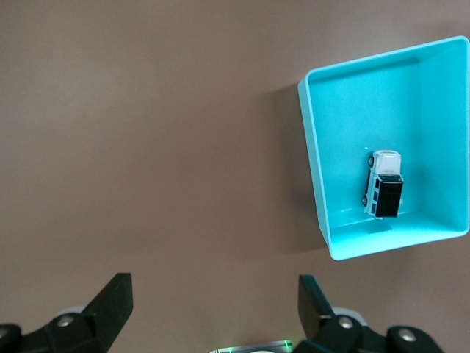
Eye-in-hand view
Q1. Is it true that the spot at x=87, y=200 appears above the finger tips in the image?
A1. yes

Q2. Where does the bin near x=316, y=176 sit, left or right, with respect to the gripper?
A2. right

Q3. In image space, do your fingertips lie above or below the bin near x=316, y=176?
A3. below

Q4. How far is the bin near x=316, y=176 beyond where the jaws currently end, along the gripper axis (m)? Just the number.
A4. 0.338

